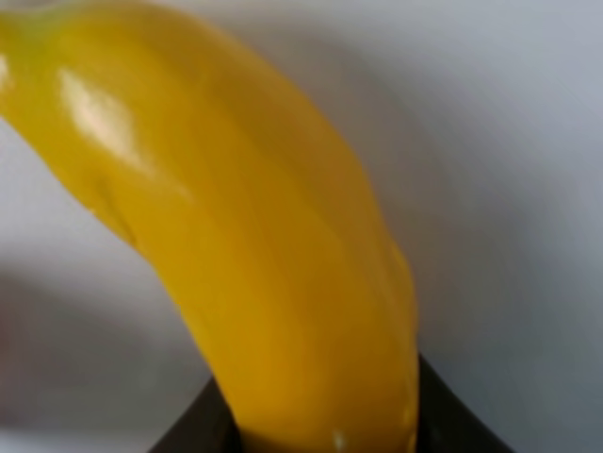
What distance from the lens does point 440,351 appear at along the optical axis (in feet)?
0.445

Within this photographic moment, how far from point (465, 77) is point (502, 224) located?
0.032 meters

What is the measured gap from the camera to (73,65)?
0.069 meters

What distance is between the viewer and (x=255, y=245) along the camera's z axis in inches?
2.73

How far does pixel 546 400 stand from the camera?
96 millimetres

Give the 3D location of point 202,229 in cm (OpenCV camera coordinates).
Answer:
(-1.2, 0.0, 6.9)

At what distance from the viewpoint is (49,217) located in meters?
0.128

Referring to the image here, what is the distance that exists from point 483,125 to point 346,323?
5.7 centimetres

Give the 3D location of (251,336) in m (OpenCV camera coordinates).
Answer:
(-0.007, 0.014, 0.072)

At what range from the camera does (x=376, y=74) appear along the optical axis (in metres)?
0.108

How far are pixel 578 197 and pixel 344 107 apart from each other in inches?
1.99

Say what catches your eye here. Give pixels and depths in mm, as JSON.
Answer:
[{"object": "banana", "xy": [236, 235], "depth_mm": 69}]

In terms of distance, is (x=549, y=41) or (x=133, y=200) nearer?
(x=133, y=200)

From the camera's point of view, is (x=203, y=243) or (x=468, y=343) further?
(x=468, y=343)

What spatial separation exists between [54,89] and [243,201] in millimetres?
26

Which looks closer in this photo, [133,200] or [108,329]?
[133,200]

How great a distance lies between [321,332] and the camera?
72 millimetres

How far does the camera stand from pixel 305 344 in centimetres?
7.2
